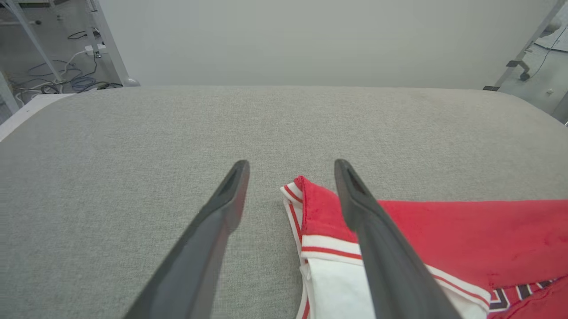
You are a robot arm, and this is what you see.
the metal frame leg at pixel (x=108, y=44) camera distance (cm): 56
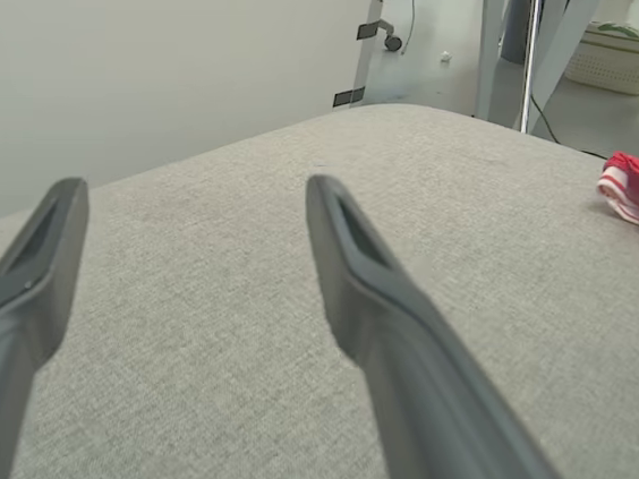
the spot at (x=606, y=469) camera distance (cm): 22
